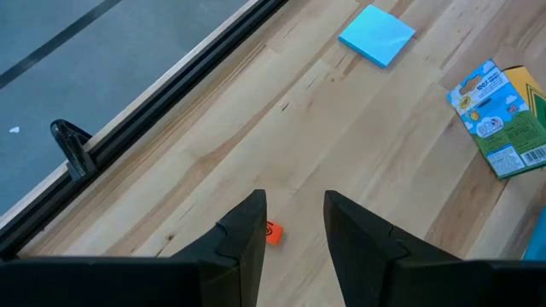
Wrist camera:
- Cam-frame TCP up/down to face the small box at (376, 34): up
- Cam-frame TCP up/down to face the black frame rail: down
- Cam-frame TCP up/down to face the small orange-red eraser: down
